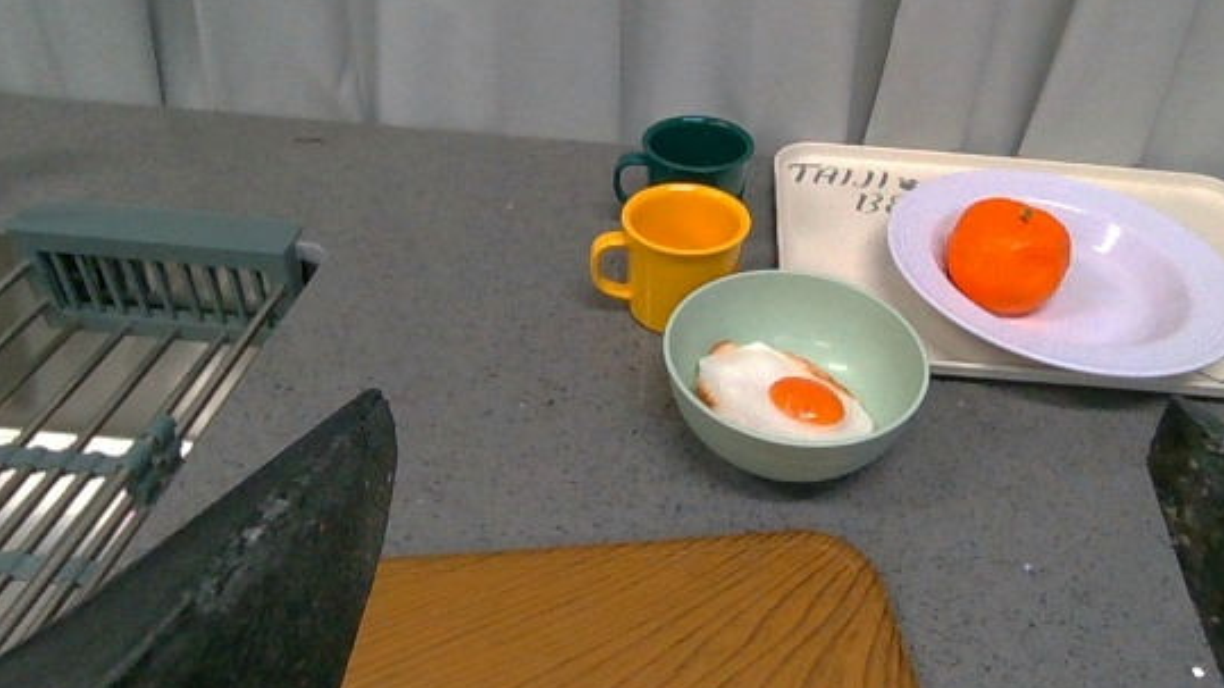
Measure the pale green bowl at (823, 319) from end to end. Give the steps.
Physical size ~ 13.0 cm
Opposite edges: (671, 375), (927, 375)
Apparent size = 927 - 671 = 256 px
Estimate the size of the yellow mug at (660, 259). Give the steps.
Physical size ~ 8.8 cm
Opposite edges: (627, 300), (717, 191)
Apparent size = sqrt((717 - 627)**2 + (300 - 191)**2) = 141 px
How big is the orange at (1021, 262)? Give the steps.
Physical size ~ 7.2 cm
Opposite edges: (955, 229), (1061, 282)
Apparent size = sqrt((1061 - 955)**2 + (282 - 229)**2) = 119 px
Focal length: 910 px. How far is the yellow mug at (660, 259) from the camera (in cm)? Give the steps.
Depth = focal length * physical size / apparent size = 910 * 8.8 / 141 = 56.8 cm
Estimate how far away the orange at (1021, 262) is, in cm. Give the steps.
Depth = focal length * physical size / apparent size = 910 * 7.2 / 119 = 55.1 cm
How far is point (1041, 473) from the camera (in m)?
0.48
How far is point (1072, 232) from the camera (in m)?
0.67
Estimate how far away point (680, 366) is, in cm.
46.9
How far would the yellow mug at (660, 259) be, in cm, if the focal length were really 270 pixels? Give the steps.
Depth = focal length * physical size / apparent size = 270 * 8.8 / 141 = 16.9 cm
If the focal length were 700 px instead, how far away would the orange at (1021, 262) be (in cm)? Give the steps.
Depth = focal length * physical size / apparent size = 700 * 7.2 / 119 = 42.4 cm
